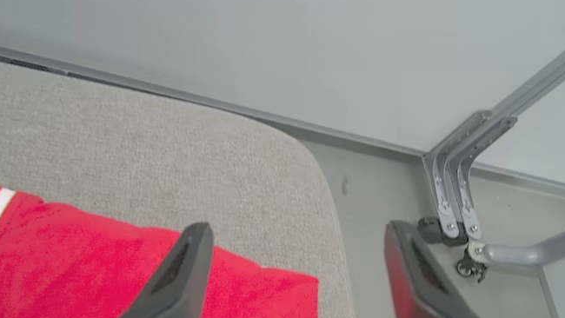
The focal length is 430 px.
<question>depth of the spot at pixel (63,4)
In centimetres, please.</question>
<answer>About 61.9 centimetres</answer>
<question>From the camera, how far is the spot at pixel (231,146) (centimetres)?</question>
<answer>About 38.5 centimetres</answer>
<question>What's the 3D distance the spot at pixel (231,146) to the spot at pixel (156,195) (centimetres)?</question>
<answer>About 9.1 centimetres</answer>
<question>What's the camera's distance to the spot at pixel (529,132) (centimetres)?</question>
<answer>About 98.5 centimetres</answer>
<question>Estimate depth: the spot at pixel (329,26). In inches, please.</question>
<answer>About 26.9 inches</answer>
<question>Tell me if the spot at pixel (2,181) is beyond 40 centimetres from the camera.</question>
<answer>No</answer>
